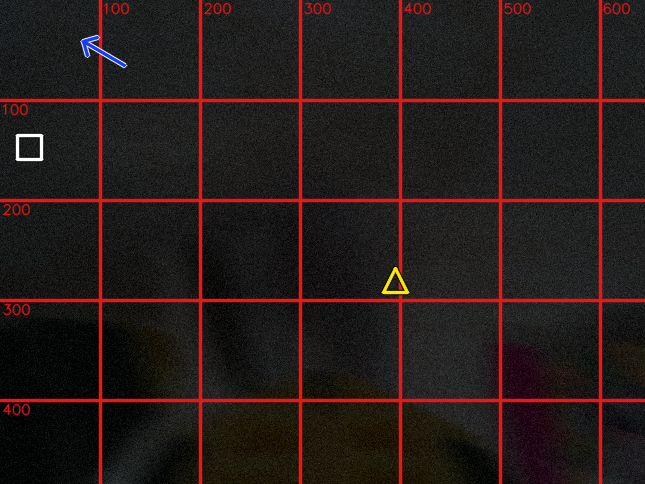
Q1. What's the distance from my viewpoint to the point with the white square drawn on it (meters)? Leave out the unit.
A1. 0.21

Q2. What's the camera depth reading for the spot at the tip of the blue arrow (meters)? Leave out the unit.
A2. 0.22

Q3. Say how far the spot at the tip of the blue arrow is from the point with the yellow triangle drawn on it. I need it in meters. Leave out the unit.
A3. 0.22

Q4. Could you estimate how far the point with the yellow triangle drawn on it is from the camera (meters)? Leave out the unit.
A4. 0.24

